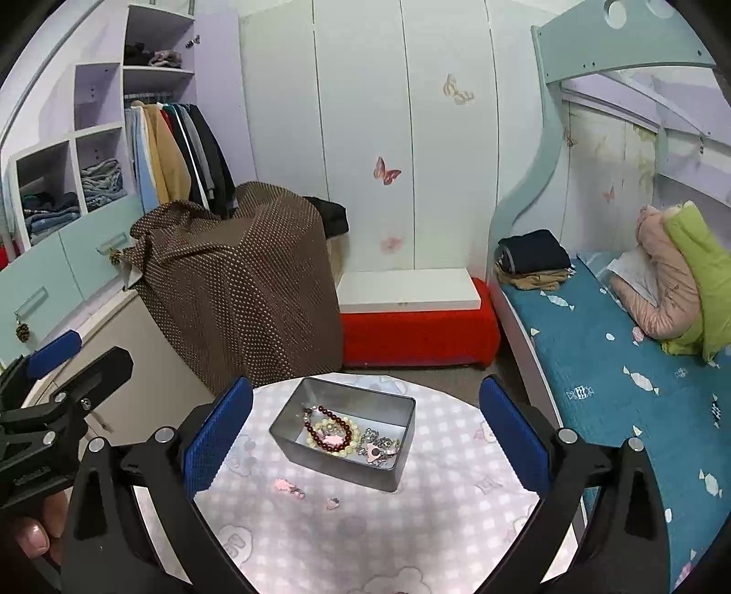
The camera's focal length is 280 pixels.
Say which is more distant from the camera: the point at <532, 334> or the point at <241, 442>. Reply in plain English. Measured from the camera, the farther of the point at <532, 334> and the point at <241, 442> is the point at <532, 334>.
Find the distance between the point at <325, 403> and the camera. Reply in plain English. Looking through the camera, the point at <325, 403> is about 35.4 centimeters away.
Depth of the point at <344, 145> from the viewer? Reply in plain English. The point at <344, 145> is at a depth of 111.9 centimeters.
What's the 3D distance the point at <532, 334> to the point at <344, 145>? Reply in plain English. The Euclidean distance from the point at <532, 334> to the point at <344, 145> measures 107.7 centimeters.
Tell me how far into the scene the point at <258, 159> sits, measured from the camera. Reply in plain English. Relative to the camera, the point at <258, 159> sits at a depth of 116.7 centimeters.
What's the range from the camera to the point at <244, 177>? Reply in plain English. The distance from the camera to the point at <244, 177> comes out to 116.7 centimeters.
If I'm looking through this camera, how far away is the point at <575, 386>? Reply in plain English. From the look of it, the point at <575, 386> is 61.0 centimeters from the camera.
need distance the point at <325, 403> to the point at <241, 442>
Reply in plain English. distance from the point at <325, 403> to the point at <241, 442> is roughly 13.4 centimeters
